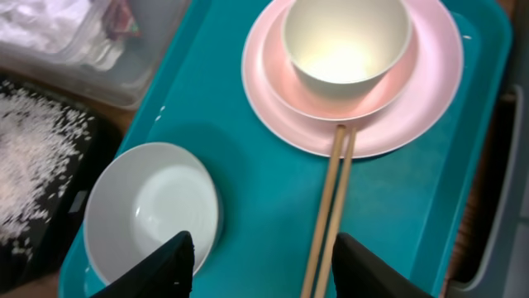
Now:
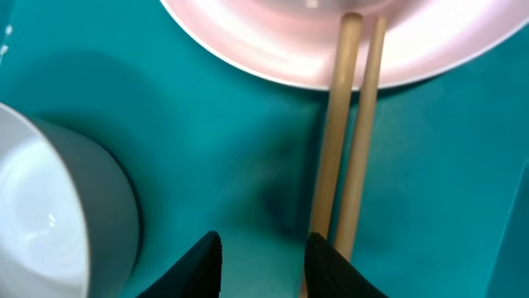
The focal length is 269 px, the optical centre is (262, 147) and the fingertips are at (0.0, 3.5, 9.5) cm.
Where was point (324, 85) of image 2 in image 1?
[327, 154]
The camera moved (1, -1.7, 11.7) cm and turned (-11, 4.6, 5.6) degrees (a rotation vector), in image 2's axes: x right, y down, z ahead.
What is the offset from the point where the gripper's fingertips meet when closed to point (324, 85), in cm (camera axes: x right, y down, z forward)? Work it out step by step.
Same point in image 1: (327, 154)
Lens distortion: small
Without the rotation = (327, 154) rotated by (11, -4.6, -5.6) degrees = (303, 97)
Disparity in x = 303 - 324 = -21 px
Pixels from centre = 303 - 262 = 41 px
Depth = (focal length * move right - pixels from centre * move ahead) / disparity = (269 * 1 - 41 * 11.7) / (-21) = (269 - 479.7) / (-21) = -210.7 / (-21) = 10.0 cm
Right of the camera = (x - centre x) * depth / focal length = (324 - 262) * 10.0 / 269 = 2.3 cm
Down from the camera = (y - centre y) * depth / focal length = (85 - 147) * 10.0 / 269 = -2.3 cm
Offset = (right, down, depth) - fingertips = (2.3, -2.3, 10.0) - (0.0, 3.5, 9.5) = (2.3, -5.8, 0.5) cm
Is that point where the fingertips would close? no
